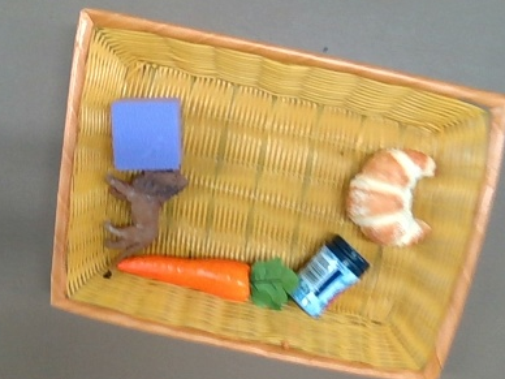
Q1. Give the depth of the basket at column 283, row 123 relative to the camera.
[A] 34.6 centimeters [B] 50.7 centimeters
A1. B

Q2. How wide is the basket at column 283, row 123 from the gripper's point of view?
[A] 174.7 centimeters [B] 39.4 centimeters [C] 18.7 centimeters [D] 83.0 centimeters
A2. B

